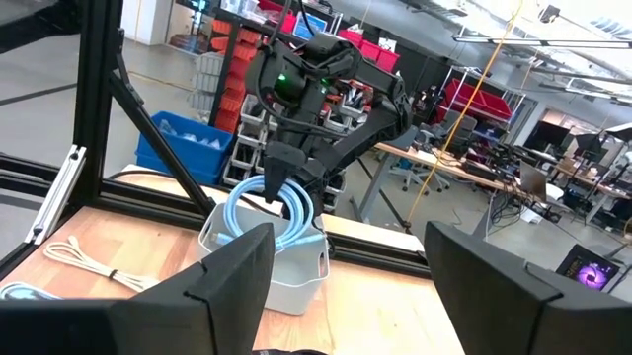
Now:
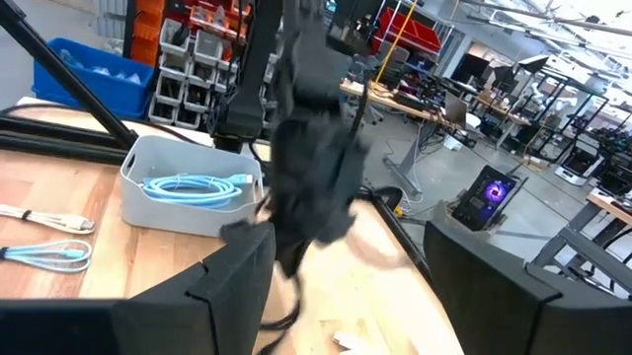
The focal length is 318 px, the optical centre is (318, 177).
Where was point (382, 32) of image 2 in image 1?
[448, 101]
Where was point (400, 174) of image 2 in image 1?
hidden
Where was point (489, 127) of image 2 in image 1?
[574, 199]
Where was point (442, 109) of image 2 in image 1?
[517, 180]
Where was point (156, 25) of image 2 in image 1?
[239, 99]
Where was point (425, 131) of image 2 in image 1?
[498, 202]
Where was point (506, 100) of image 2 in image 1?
[593, 169]
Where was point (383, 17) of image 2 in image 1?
[449, 88]
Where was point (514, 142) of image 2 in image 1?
[610, 217]
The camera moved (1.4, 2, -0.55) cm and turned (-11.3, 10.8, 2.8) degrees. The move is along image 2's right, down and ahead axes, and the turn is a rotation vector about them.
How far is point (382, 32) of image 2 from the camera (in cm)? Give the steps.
In image 1: (448, 101)
Lens distortion: small
Corrected for the turn = (448, 101) rotated by (11.3, -10.8, -2.8) degrees = (383, 32)
Disparity in x = 383 - 382 = 1 px, too small to triangulate
Estimated depth: about 401.4 cm
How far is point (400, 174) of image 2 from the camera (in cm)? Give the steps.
In image 1: hidden, so can't triangulate
Estimated depth: about 320.6 cm
